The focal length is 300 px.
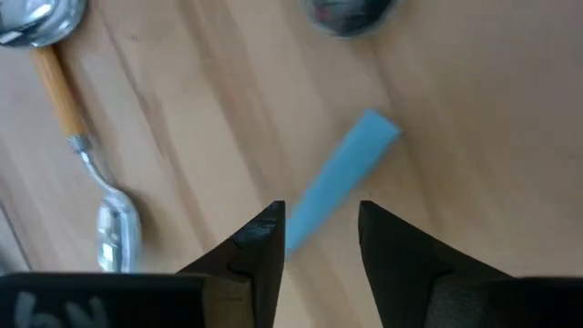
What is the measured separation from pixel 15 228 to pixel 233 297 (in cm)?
29.4

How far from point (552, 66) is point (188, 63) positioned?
14.3cm

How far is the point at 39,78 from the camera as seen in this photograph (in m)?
0.189

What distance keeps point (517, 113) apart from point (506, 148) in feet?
0.039

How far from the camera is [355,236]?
5.07 inches

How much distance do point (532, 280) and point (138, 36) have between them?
178 mm

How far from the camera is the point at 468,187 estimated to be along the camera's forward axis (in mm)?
108

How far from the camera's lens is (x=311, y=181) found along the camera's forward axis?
0.131 metres

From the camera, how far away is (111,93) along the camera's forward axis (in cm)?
16.7

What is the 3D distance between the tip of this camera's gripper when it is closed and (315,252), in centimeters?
3.6

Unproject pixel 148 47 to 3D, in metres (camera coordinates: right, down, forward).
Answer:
(-0.075, -0.061, 0.150)

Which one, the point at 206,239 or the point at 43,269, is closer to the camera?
the point at 206,239

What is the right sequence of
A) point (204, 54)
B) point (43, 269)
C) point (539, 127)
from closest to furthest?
point (539, 127)
point (204, 54)
point (43, 269)

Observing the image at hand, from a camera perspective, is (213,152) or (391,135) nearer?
(391,135)

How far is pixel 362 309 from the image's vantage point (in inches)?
5.33

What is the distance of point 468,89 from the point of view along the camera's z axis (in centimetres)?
10.1

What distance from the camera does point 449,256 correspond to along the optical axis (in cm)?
6.5

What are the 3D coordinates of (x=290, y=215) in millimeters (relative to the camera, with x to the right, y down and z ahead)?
(-2, 23, 138)

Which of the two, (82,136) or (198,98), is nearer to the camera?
(198,98)

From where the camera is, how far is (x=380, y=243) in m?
0.087

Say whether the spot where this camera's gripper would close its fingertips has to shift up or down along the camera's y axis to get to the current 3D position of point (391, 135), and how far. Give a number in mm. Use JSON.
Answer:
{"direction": "up", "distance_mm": 31}

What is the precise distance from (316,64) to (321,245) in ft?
0.262

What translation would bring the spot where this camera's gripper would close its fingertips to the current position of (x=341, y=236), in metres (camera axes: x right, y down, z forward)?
(0.011, 0.012, 0.022)

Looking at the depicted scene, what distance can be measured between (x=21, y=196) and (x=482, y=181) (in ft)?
1.007

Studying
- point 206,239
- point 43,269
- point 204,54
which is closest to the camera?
point 204,54

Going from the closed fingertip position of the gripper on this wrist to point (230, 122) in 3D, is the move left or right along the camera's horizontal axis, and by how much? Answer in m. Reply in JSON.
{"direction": "left", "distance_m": 0.041}

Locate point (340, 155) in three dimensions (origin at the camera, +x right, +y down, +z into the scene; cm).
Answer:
(1.9, -0.5, 12.1)
